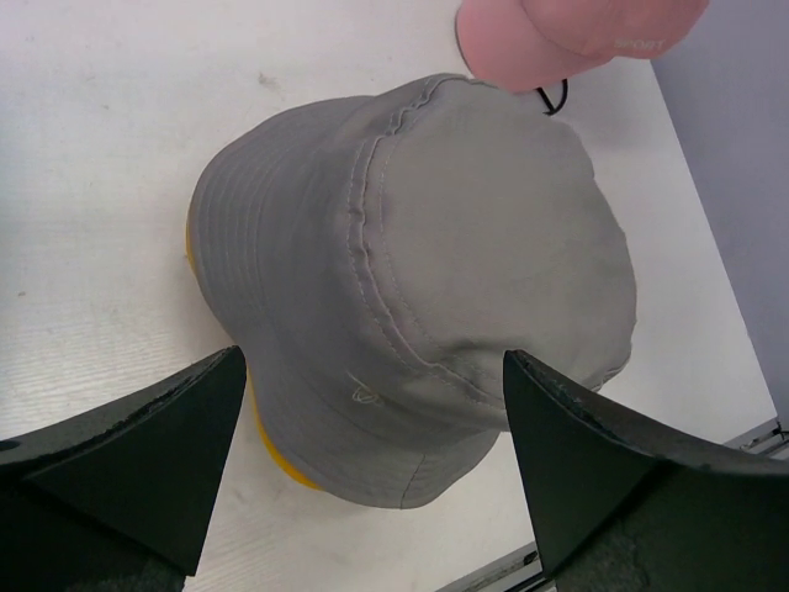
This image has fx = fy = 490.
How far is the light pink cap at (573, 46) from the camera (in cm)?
49.0
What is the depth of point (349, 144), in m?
0.183
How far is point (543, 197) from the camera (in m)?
0.193
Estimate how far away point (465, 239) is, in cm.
17.3
